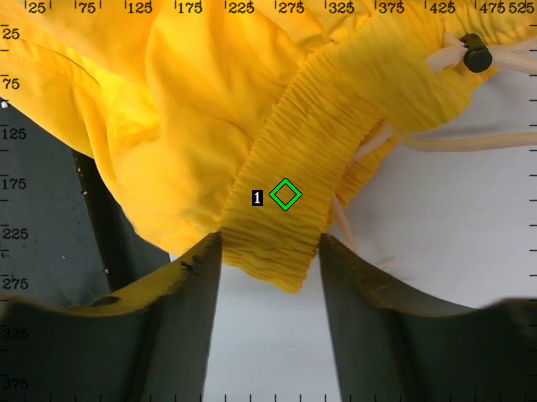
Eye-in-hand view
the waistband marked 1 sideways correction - 7 millimeters to the right
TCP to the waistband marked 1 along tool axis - 13 millimeters
